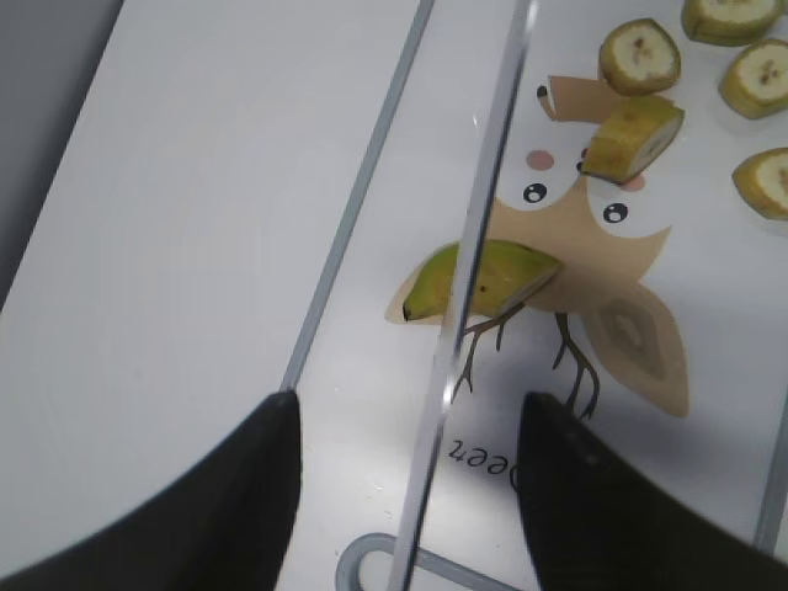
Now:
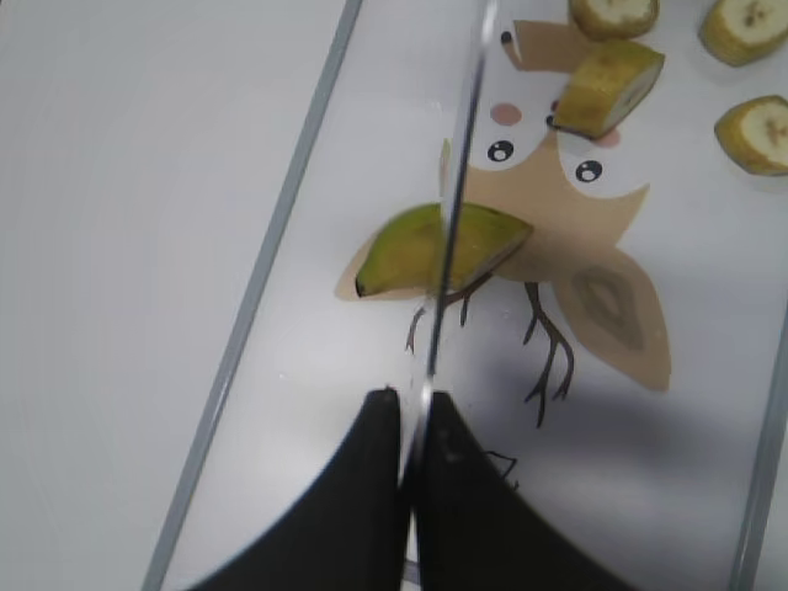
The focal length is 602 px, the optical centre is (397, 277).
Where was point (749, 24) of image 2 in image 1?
[764, 82]
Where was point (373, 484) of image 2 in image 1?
on the gripper
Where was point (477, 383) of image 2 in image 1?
[510, 402]
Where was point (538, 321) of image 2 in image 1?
[567, 348]
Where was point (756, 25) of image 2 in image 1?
[771, 83]
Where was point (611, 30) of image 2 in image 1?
[636, 86]
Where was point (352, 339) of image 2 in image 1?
[399, 358]
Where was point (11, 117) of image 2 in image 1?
[110, 158]
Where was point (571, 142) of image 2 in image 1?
[600, 186]
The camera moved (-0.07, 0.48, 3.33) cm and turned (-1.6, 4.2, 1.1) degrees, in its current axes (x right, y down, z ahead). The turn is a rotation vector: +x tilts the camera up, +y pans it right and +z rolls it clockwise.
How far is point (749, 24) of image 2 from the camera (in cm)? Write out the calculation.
In image 1: (764, 82)
Lens distortion: small
Without the rotation = (764, 82) rotated by (1.6, -4.2, -1.1) degrees = (705, 65)
Shift in x = 705 − 749 = -44 px
Pixels from centre = 705 − 397 = 308 px
Depth = (focal length × move right − pixels from centre × move ahead) ÷ shift = (602 × (-0.07) − 308 × 3.33) ÷ (-44) = (-42.14 − 1025.64) ÷ (-44) = -1067.78 ÷ (-44) = 24.3 cm
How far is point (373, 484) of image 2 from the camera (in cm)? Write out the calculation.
In image 1: it moves with the camera, so can't triangulate
Depth by eye ≈ 8.4 cm
